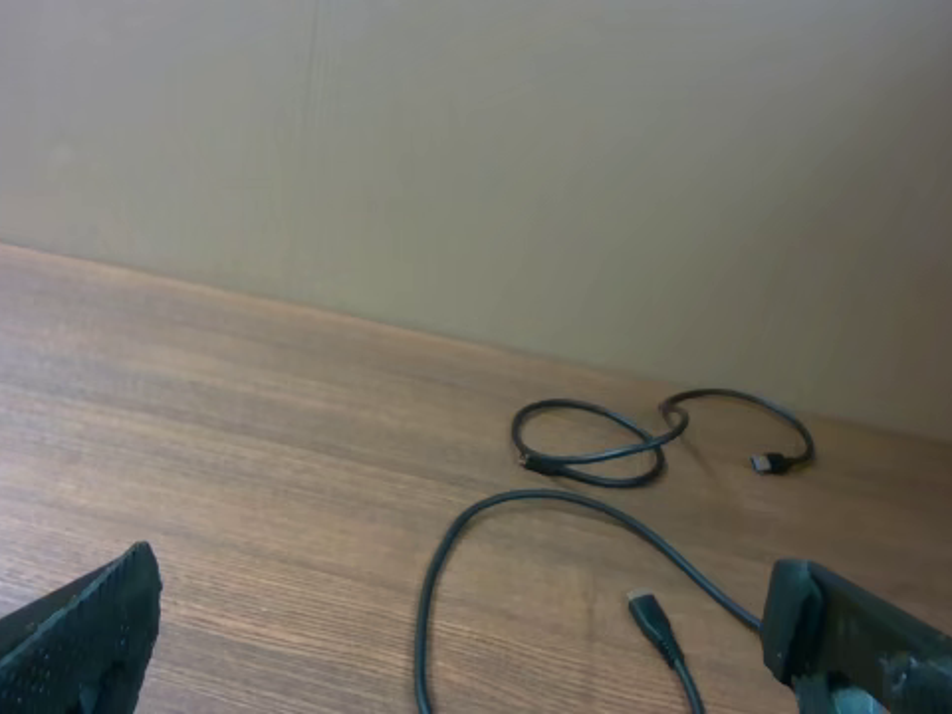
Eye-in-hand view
[request] How much must you move, and which ways, to put your fingers on the small connector @ 643,605?
[reply] Right 0.092 metres / down 0.197 metres / forward 0.189 metres
